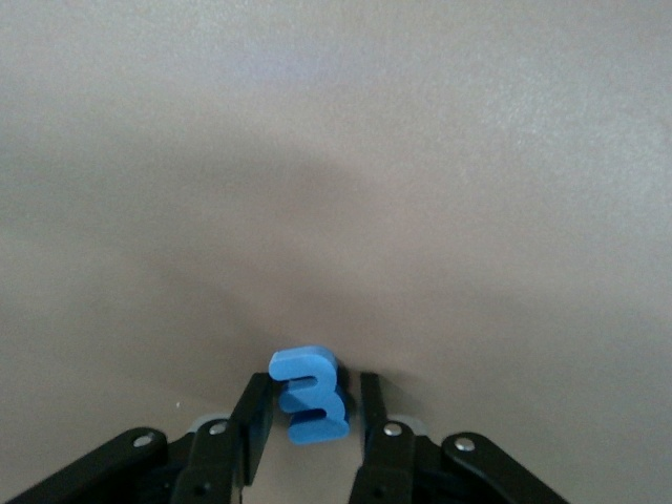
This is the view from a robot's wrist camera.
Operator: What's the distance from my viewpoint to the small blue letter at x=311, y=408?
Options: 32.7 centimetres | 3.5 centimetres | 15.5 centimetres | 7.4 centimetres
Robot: 15.5 centimetres
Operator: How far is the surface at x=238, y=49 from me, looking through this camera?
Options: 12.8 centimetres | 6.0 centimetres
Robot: 12.8 centimetres
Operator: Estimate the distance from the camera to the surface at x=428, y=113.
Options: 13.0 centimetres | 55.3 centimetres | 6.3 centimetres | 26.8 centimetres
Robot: 13.0 centimetres
